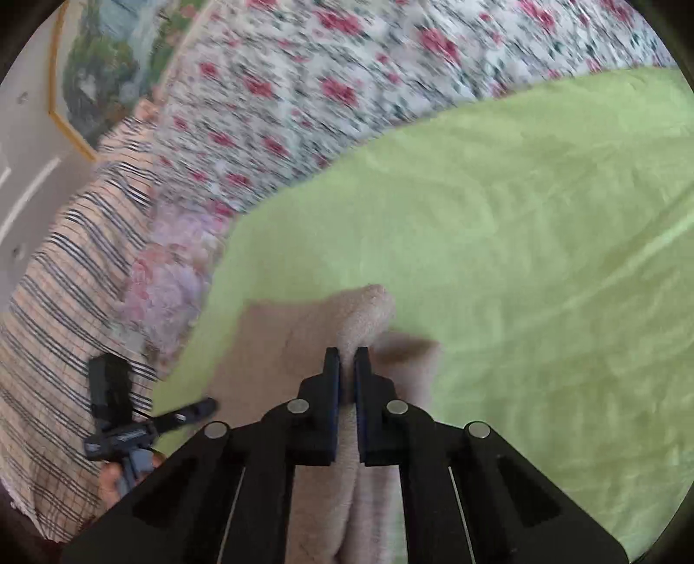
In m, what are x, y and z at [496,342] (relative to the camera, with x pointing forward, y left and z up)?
(0.155, -0.101, -0.037)

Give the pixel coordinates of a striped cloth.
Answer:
(65,282)

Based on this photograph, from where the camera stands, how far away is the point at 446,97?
0.24 m

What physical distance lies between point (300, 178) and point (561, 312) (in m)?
0.41

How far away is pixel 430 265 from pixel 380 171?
0.484 feet

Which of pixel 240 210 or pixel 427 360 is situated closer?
pixel 427 360

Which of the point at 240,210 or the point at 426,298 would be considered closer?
the point at 426,298

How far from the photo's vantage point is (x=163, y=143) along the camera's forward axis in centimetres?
41.9

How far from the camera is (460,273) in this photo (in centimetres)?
19.7

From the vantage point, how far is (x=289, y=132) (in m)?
0.34

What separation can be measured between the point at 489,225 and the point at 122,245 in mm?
744

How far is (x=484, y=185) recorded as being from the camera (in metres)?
0.20

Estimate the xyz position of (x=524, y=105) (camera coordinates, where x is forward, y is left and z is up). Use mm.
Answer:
(174, -179, 181)

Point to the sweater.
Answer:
(369, 304)

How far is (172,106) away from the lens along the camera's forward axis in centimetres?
33.4

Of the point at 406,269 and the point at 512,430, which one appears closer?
the point at 512,430

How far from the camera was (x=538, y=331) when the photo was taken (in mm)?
137

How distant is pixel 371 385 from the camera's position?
0.09 metres

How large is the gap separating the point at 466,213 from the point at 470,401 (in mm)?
152
